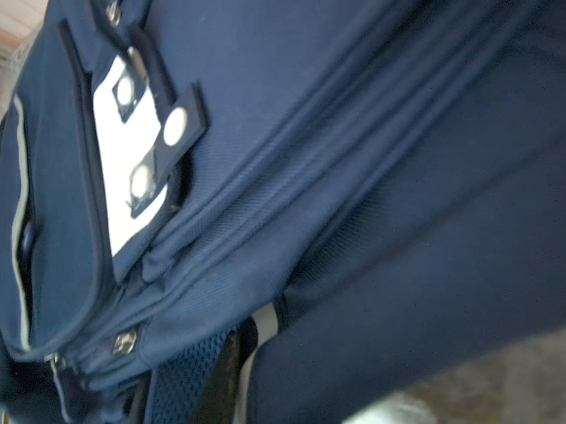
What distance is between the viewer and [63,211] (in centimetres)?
13.6

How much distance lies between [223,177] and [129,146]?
0.235ft

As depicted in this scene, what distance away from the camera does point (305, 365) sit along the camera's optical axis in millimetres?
79

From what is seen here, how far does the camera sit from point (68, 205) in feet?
0.435

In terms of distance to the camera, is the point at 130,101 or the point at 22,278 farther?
the point at 22,278

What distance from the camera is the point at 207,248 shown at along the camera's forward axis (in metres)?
0.085

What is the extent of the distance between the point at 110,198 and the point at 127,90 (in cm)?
5.3

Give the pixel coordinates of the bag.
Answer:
[377, 184]

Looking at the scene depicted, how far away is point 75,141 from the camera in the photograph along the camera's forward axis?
0.446ft

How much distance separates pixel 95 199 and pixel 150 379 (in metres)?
0.090

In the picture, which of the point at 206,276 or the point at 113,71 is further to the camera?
the point at 113,71

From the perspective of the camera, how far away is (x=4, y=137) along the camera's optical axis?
0.693 ft

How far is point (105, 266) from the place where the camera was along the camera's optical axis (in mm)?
109

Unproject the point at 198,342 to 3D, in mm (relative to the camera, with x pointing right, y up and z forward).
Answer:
(-33, -47, 90)

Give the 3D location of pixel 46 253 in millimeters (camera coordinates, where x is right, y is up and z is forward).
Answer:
(-158, -26, 144)

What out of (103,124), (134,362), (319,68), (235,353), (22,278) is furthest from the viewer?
(22,278)

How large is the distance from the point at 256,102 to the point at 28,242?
8.41 inches

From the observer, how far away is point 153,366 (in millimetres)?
101
